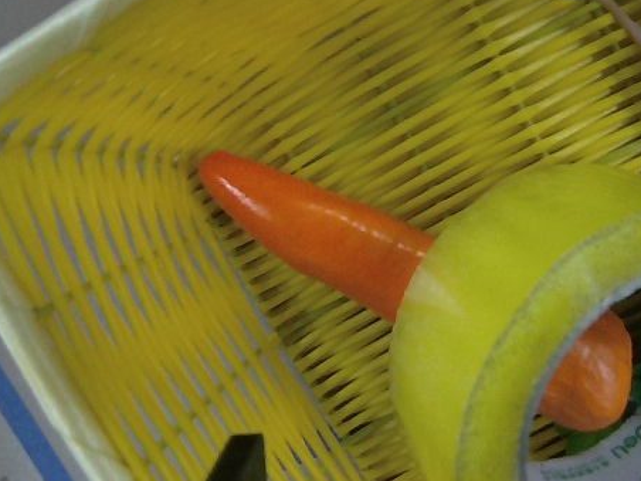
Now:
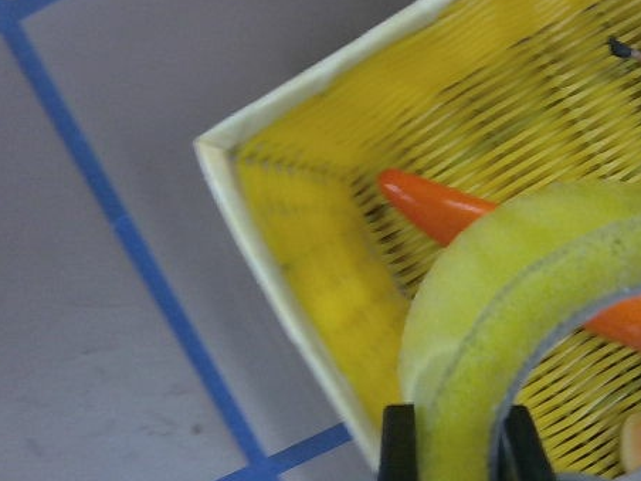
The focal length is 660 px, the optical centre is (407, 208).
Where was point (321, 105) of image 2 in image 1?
[95, 63]
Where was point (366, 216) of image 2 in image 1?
[213, 218]
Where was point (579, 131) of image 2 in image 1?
[514, 105]
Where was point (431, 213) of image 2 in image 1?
[288, 224]
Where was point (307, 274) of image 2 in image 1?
[85, 317]
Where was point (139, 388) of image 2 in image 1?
out of view
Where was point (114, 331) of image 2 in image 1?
out of view
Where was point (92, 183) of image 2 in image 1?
out of view
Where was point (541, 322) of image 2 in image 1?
moved
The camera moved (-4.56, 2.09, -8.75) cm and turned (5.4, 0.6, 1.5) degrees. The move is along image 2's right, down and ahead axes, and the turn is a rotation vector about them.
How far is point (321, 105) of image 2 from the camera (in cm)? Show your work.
Same point in image 1: (95, 63)
Lens distortion: small
Without the rotation = (95, 63) rotated by (-5.4, -0.6, -1.5) degrees = (89, 135)
Disparity in x = 89 - 321 = -232 px
Pixels from centre = 89 - 407 = -318 px
Depth = (focal length * move right - pixels from centre * move ahead) / disparity = (660 * (-4.56) - (-318) * (-8.75)) / (-232) = (-3009.6 - 2782.5) / (-232) = -5792.1 / (-232) = 25.0 cm
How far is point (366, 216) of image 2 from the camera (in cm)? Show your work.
Same point in image 1: (213, 218)
Lens distortion: small
Without the rotation = (213, 218) rotated by (-5.4, -0.6, -1.5) degrees = (205, 286)
Disparity in x = 205 - 366 = -161 px
Pixels from centre = 205 - 407 = -202 px
Depth = (focal length * move right - pixels from centre * move ahead) / disparity = (660 * (-4.56) - (-202) * (-8.75)) / (-161) = (-3009.6 - 1767.5) / (-161) = -4777.1 / (-161) = 29.7 cm
